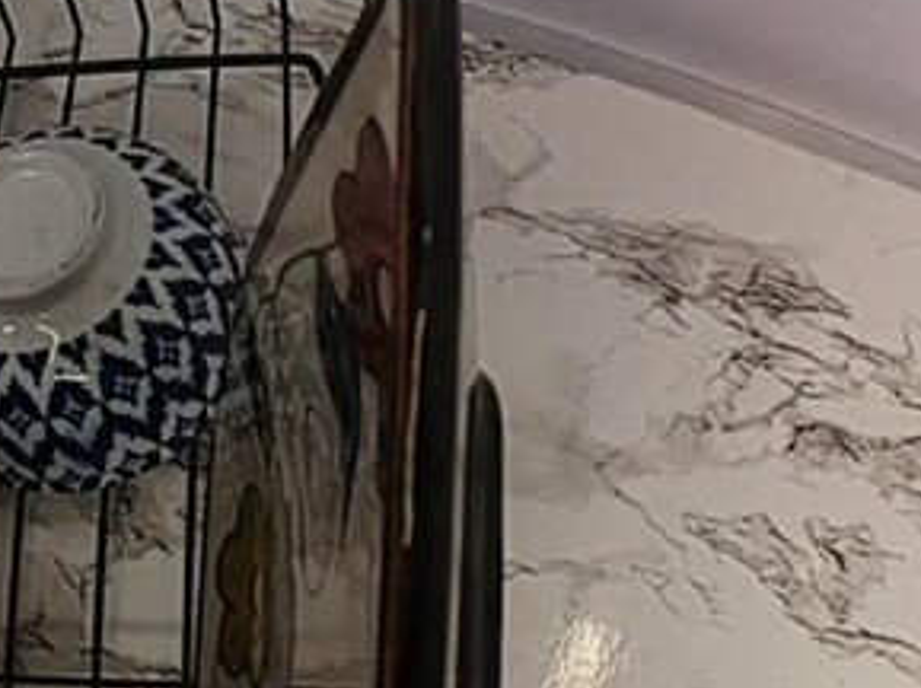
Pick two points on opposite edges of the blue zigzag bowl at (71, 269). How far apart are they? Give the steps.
True size: about 10.2 cm
Opposite edges: (70, 132), (70, 492)
Size in the image = 492 - 132 = 360 px
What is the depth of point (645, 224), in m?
0.375
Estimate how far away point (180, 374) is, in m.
0.288
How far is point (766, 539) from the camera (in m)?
0.322
